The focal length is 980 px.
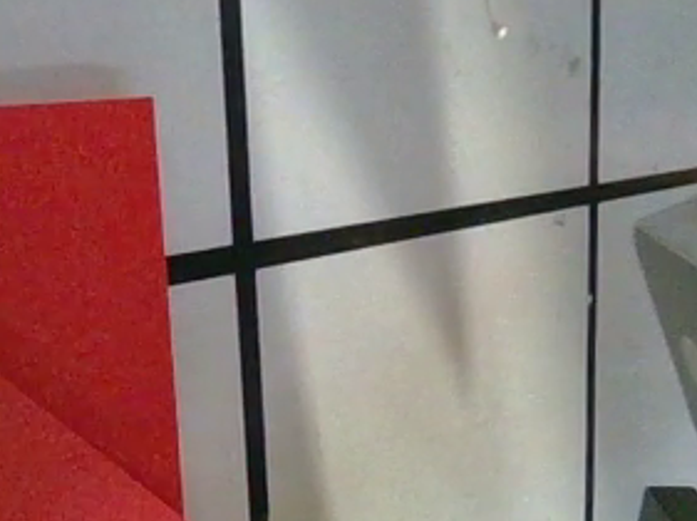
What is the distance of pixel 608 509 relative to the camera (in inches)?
9.00

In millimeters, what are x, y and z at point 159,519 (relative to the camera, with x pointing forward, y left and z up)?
(123, 24, -34)

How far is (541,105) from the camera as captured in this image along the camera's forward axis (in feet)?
0.63

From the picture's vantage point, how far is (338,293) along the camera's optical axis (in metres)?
0.15

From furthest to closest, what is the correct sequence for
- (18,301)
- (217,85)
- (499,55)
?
1. (499,55)
2. (217,85)
3. (18,301)

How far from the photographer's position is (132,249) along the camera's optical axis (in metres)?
0.12

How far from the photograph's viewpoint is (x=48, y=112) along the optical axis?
10.9 cm

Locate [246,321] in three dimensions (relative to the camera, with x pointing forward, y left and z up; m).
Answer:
(0.138, 0.014, -0.009)

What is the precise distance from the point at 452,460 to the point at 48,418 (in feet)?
0.29

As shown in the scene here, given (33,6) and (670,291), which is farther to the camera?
(670,291)

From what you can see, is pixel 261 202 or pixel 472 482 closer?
pixel 261 202

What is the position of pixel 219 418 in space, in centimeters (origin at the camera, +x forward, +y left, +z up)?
(13.5, 1.8, -2.2)

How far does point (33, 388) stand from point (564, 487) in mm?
135

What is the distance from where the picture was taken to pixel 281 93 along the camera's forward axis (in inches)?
5.52

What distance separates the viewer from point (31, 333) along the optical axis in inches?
4.31

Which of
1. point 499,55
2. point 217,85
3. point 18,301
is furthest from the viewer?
point 499,55

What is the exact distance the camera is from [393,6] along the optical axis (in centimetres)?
15.8

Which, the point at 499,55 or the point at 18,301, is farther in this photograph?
the point at 499,55

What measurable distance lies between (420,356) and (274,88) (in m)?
0.06

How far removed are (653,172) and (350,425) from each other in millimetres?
111

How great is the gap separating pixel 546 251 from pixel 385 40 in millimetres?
62

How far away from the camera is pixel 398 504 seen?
167mm

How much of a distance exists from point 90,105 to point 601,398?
0.479 feet
